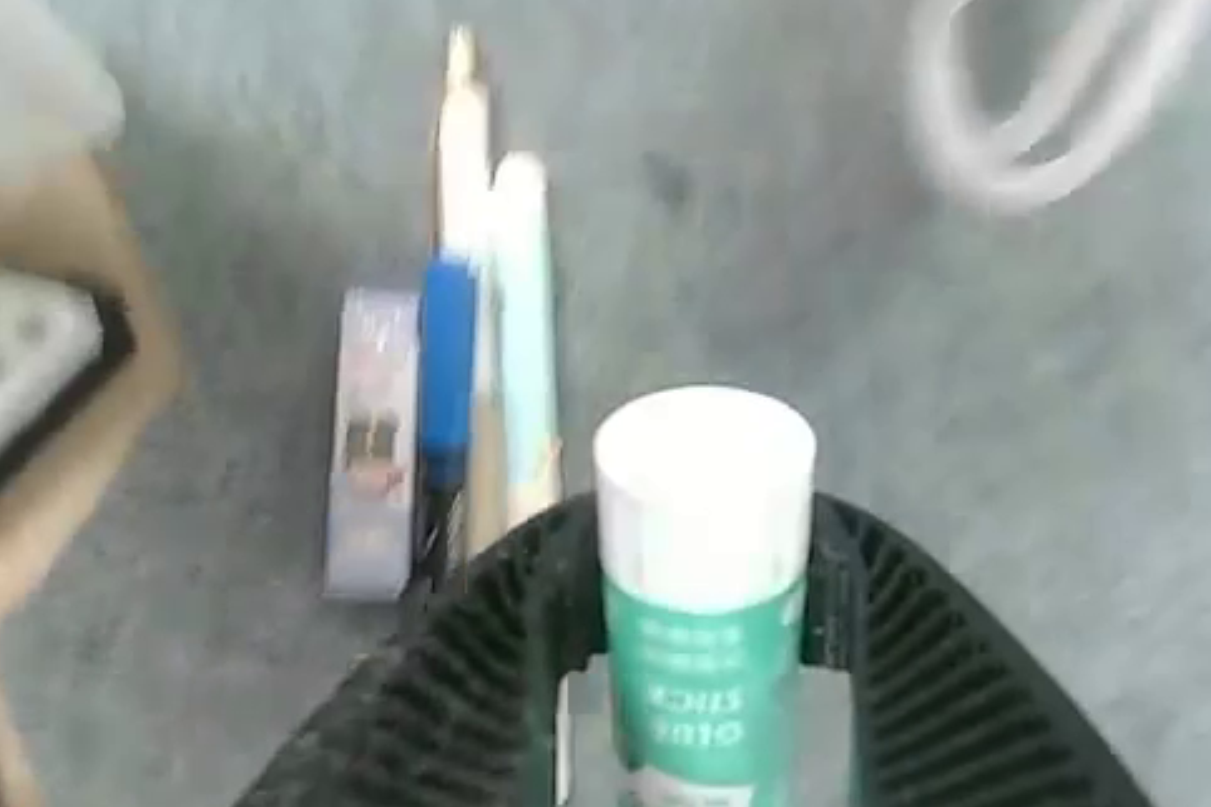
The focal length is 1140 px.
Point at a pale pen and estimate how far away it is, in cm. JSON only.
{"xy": [518, 328], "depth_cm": 26.0}
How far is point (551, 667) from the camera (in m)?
0.110
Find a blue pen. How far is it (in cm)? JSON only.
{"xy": [450, 380], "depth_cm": 24.8}
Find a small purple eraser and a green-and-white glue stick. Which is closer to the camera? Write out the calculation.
Small purple eraser: pixel (375, 443), depth ~ 24.6 cm
Green-and-white glue stick: pixel (702, 669), depth ~ 11.6 cm
Compare the depths: 11.6 < 24.6
Answer: green-and-white glue stick
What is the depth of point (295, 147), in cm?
25.4
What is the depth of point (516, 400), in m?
0.254
